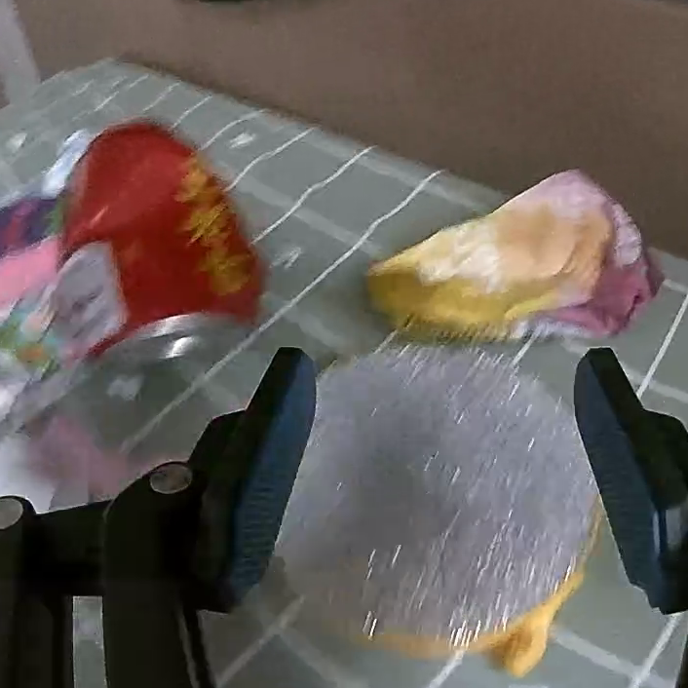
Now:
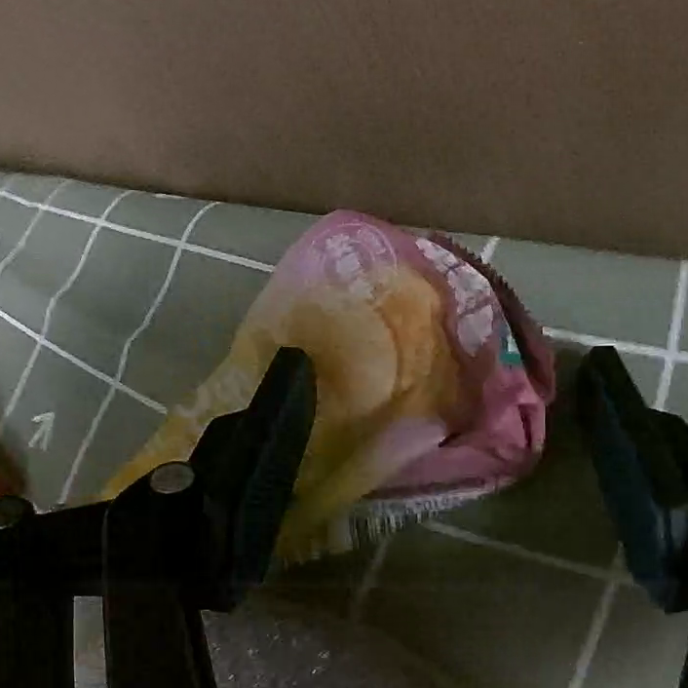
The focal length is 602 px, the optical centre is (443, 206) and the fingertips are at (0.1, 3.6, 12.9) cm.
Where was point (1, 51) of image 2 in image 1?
[341, 22]
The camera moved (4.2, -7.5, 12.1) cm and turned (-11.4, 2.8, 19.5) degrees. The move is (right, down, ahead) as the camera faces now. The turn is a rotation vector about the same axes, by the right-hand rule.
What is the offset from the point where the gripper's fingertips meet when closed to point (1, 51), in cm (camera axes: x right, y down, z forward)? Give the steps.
Same point in image 1: (341, 22)
Lens distortion: too large to triangulate
Depth by eye ≈ 15.5 cm
Right of the camera ≈ -14.7 cm
Down from the camera ≈ -5.1 cm
From the fingertips = (right, down, depth) − fingertips = (-14.7, -5.1, 15.5) − (0.1, 3.6, 12.9) = (-14.8, -8.7, 2.6) cm
Is that point where the fingertips would close? no
